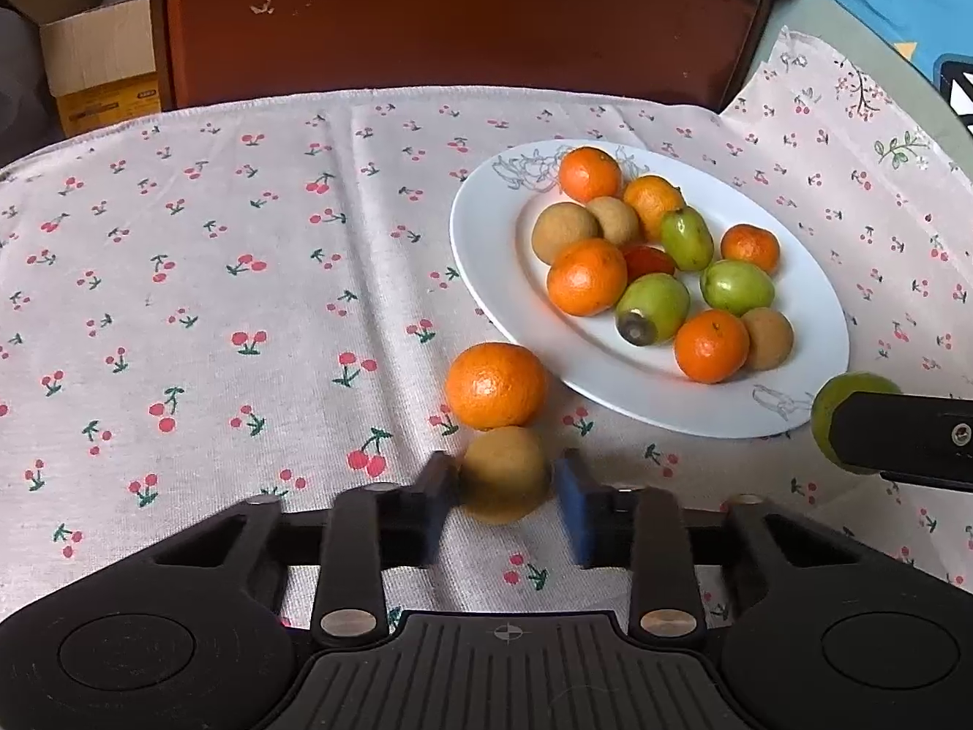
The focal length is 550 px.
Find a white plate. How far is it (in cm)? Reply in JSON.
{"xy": [510, 295], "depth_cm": 21.2}
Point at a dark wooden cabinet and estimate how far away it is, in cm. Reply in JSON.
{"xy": [451, 10], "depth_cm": 30.3}
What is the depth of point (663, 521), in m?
0.088
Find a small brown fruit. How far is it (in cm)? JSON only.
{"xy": [502, 475], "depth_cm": 14.5}
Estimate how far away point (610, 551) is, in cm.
10.0
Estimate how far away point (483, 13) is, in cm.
31.0
